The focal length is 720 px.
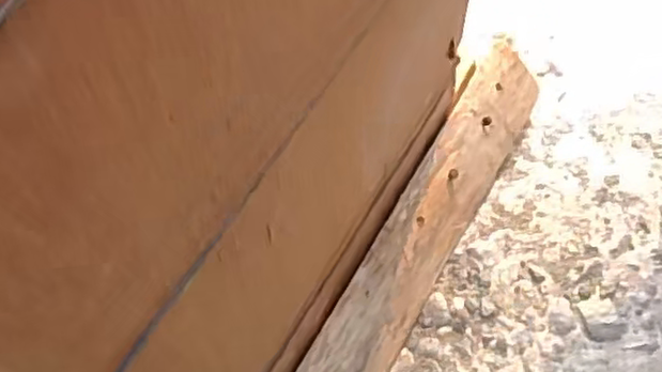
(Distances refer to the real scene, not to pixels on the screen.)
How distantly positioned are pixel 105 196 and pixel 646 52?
1.832ft

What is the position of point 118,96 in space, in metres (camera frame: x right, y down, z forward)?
(-0.052, -0.021, 0.190)

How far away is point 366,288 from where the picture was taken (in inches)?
18.19

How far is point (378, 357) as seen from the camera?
0.460 metres

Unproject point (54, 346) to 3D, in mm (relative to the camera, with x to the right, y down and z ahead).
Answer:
(-77, 46, 205)

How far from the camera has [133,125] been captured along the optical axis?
0.655 feet

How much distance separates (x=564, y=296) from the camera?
498 millimetres

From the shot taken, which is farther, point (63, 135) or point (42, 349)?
point (42, 349)

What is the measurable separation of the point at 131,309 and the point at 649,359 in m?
0.376

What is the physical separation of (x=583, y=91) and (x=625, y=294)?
18.5 centimetres

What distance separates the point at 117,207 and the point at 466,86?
383 mm

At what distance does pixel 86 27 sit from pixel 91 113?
2.2 centimetres

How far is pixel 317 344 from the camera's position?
0.441 meters

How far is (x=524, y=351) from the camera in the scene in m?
0.476

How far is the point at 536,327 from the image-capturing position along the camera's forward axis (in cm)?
48.5

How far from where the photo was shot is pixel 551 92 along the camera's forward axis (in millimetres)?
598

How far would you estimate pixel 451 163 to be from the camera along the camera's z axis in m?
0.516

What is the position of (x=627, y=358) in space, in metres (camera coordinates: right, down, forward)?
(0.208, 0.121, 0.472)

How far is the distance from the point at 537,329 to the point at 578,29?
0.298m
